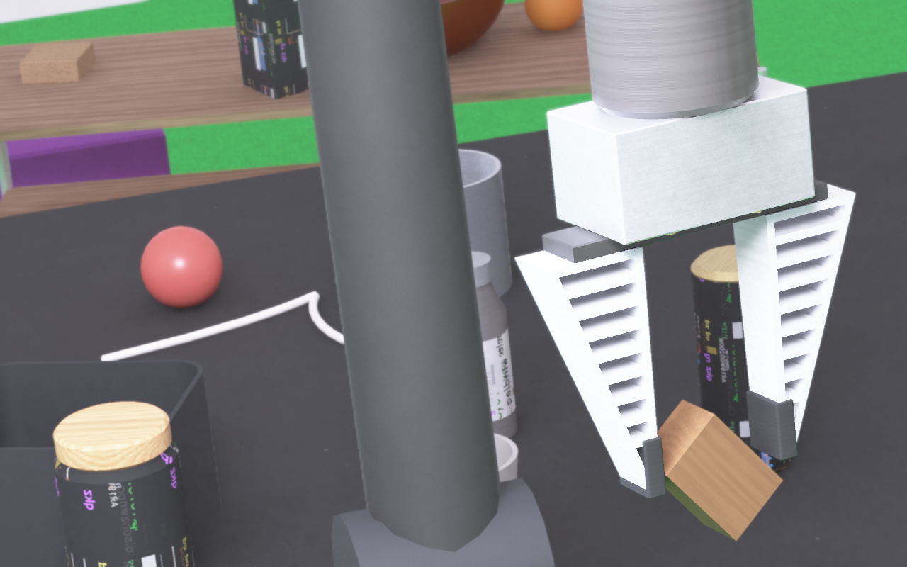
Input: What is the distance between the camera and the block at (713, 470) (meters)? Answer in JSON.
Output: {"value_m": 1.14}
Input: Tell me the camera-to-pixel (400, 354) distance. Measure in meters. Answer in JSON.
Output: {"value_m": 1.60}
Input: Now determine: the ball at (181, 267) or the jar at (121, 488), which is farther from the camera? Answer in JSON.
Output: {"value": "ball"}
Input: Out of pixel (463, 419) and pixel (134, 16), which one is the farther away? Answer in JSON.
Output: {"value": "pixel (134, 16)"}
